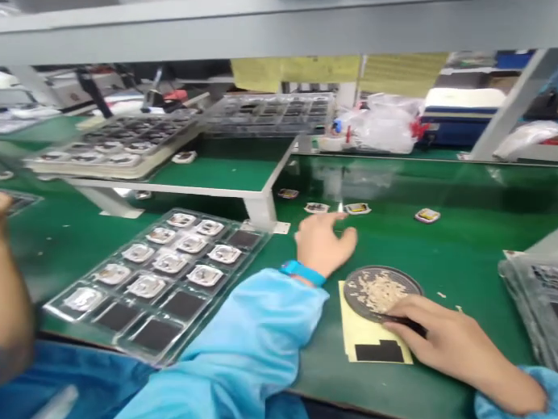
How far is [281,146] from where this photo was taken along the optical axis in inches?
25.65

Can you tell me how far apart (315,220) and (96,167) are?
0.403 metres

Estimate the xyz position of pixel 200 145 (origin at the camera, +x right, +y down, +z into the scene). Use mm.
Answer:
(-179, -192, 604)

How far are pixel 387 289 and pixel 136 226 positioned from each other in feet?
1.975

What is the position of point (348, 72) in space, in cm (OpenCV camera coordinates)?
(15.9, -40.9, 59.4)

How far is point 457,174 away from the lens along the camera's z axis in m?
0.766

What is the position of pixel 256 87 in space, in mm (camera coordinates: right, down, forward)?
(-56, -413, 679)

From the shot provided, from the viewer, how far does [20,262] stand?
0.519 m

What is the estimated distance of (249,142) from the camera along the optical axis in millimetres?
643

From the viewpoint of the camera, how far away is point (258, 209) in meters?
0.461

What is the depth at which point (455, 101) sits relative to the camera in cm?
71.7

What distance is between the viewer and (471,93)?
75.9 cm

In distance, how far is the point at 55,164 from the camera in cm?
47.6

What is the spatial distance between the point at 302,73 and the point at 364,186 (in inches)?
19.06

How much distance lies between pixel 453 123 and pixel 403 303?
785mm

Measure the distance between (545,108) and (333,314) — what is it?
0.921 meters

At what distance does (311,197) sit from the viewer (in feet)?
2.989
